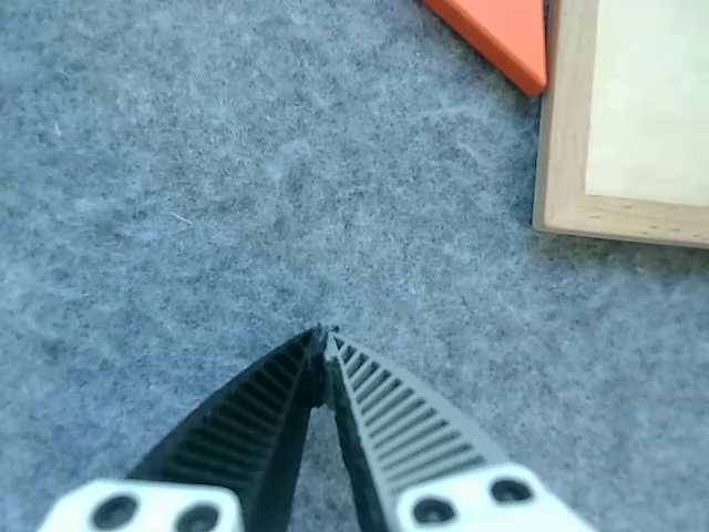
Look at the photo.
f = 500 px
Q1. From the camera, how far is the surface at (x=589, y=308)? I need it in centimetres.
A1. Estimated at 12.9 cm.

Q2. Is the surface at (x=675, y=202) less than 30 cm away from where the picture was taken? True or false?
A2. true

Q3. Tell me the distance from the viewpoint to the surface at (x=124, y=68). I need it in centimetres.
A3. Around 13.5 cm.

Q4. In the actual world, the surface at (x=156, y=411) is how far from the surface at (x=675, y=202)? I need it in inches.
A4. Somewhere around 5.6 in.

